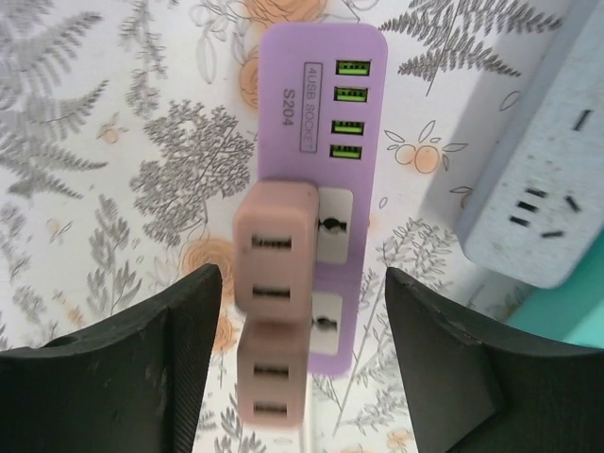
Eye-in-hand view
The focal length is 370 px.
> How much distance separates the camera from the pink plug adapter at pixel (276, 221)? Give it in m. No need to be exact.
0.11m
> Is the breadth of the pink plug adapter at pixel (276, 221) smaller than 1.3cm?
No
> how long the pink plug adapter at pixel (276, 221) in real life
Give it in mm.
50mm
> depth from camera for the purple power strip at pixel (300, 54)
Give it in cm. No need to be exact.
14cm
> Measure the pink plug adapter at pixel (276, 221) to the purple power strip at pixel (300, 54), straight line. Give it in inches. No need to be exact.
3in
